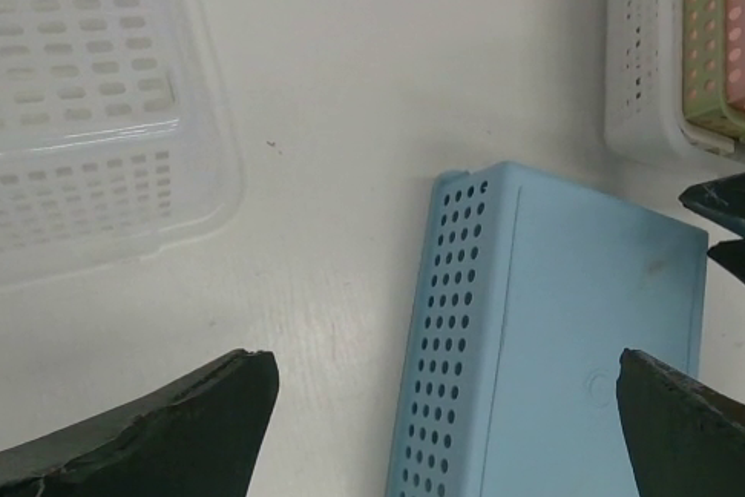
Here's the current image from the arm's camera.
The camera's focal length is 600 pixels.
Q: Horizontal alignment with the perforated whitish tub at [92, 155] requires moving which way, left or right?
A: left
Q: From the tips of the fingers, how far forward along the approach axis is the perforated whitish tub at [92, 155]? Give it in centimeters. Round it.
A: 13
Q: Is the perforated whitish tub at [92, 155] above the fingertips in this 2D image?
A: yes
